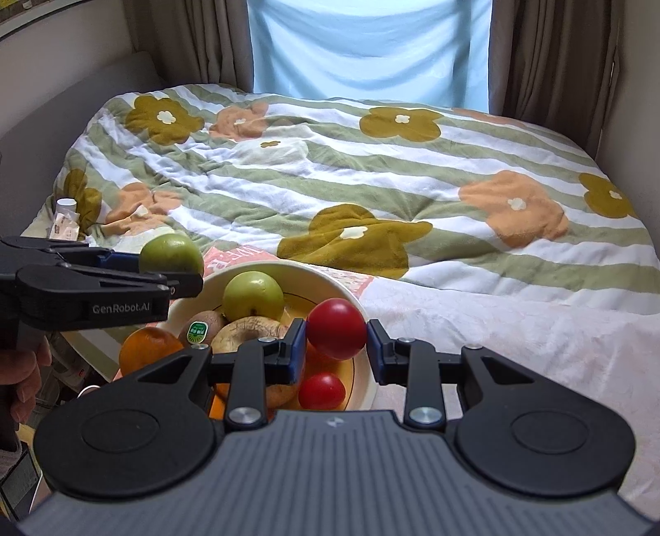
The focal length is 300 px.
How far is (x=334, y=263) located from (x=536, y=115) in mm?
1173

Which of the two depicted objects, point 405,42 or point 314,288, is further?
point 405,42

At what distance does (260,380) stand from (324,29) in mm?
1491

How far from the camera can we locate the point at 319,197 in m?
0.724

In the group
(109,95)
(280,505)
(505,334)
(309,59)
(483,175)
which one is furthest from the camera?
(309,59)

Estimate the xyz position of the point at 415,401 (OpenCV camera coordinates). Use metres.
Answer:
(0.019, 0.034, 0.063)

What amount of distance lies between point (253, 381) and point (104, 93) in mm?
1468

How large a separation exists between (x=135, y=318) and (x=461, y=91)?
1.504m

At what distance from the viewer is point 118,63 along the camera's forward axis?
954 mm

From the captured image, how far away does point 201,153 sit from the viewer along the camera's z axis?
3.006 feet

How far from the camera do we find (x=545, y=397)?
5.4 cm

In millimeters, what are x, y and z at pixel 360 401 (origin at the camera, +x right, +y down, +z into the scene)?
(19, 105, 200)

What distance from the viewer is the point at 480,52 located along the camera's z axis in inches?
40.62

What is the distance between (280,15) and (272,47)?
0.176m

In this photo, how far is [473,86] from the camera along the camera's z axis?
1.170 m

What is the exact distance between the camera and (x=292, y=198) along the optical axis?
72.8 centimetres

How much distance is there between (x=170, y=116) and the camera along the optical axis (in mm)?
978

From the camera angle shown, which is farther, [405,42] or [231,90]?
[231,90]

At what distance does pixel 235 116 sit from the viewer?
106.5 cm

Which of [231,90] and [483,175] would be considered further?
[231,90]

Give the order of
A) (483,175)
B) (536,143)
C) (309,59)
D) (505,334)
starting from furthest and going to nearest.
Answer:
(309,59), (536,143), (483,175), (505,334)

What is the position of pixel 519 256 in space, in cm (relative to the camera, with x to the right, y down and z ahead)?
(38.6, 0.6, 55.6)

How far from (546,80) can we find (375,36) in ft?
2.521
